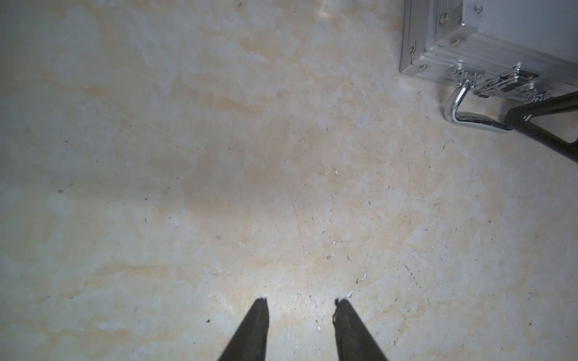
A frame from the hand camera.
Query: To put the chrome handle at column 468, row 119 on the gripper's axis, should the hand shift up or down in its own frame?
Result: It's up in the gripper's frame.
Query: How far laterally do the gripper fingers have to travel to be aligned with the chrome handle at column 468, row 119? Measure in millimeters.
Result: 192 mm to the right, approximately.
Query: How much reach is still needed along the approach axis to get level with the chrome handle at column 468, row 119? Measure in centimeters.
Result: I'd say 16.2 cm.
